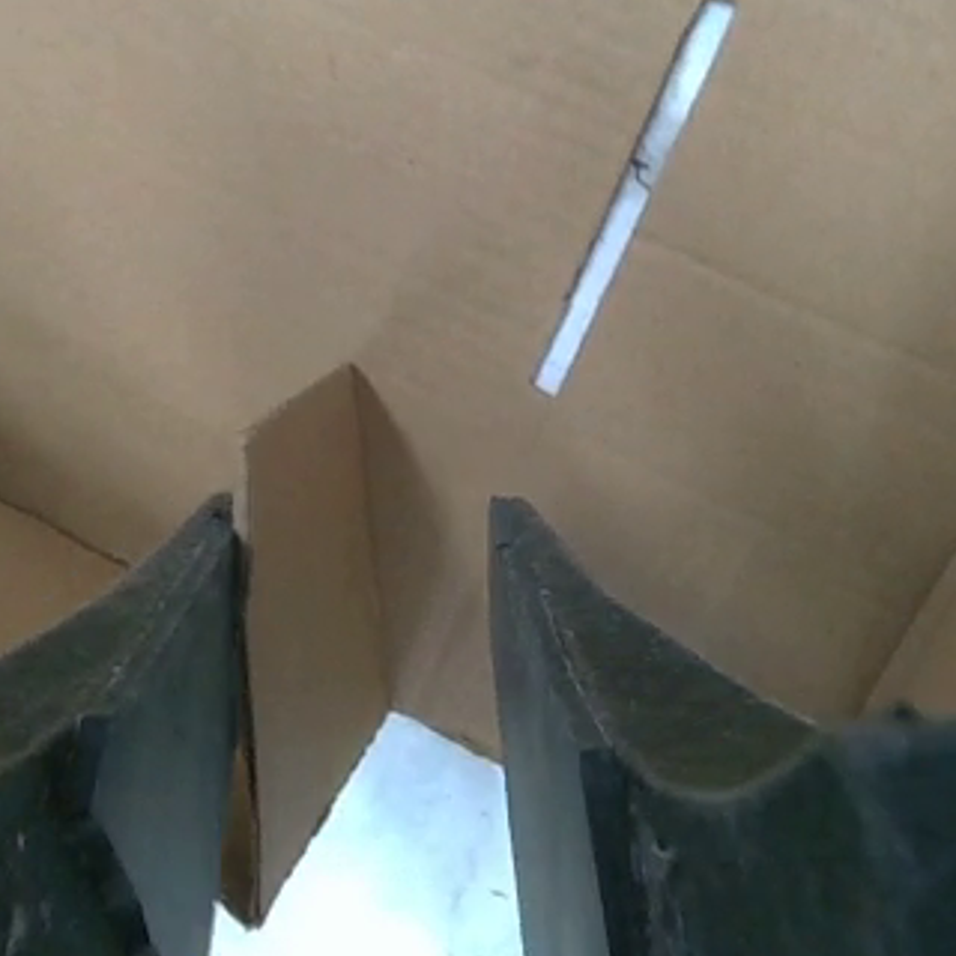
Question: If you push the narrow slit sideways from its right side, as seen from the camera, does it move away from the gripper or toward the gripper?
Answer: Toward the gripper

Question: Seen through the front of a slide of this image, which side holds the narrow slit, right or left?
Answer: Right

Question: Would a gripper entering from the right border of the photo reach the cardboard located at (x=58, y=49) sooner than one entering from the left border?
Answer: No

